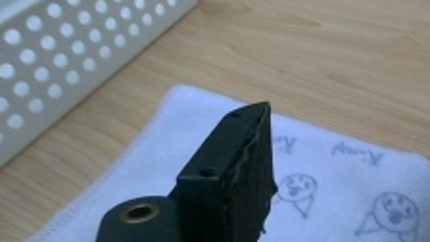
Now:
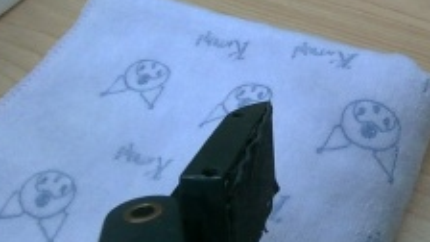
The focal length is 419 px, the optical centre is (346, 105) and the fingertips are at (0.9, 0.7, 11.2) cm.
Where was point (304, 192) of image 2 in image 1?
out of view
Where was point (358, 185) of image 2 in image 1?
out of view
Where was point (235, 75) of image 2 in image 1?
[285, 167]
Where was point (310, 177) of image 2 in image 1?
out of view
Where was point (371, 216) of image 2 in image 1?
out of view
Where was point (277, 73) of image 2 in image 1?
[320, 167]
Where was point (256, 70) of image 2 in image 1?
[303, 163]
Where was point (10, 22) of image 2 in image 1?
[88, 108]
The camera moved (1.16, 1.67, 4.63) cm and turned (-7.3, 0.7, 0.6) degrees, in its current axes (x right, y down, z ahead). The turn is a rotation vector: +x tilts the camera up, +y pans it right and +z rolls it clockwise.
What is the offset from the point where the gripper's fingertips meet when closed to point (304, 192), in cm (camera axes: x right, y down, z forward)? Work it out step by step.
In image 1: out of view, so can't triangulate
Depth by eye: about 13.2 cm
Right of the camera = (x - centre x) * depth / focal length = (304 - 346) * 13.2 / 419 = -1.3 cm
Down from the camera = (y - centre y) * depth / focal length = (192 - 105) * 13.2 / 419 = 2.7 cm
Offset = (right, down, depth) - fingertips = (-1.3, 2.7, 13.2) - (0.9, 0.7, 11.2) = (-2.2, 2.0, 2.0) cm
Is that point where the fingertips would close? no
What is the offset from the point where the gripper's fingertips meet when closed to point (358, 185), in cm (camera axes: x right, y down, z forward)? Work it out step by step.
In image 1: out of view, so can't triangulate
Depth by eye: about 13.4 cm
Right of the camera = (x - centre x) * depth / focal length = (358 - 346) * 13.4 / 419 = 0.4 cm
Down from the camera = (y - centre y) * depth / focal length = (185 - 105) * 13.4 / 419 = 2.6 cm
Offset = (right, down, depth) - fingertips = (0.4, 2.6, 13.4) - (0.9, 0.7, 11.2) = (-0.5, 1.9, 2.2) cm
Is that point where the fingertips would close? no
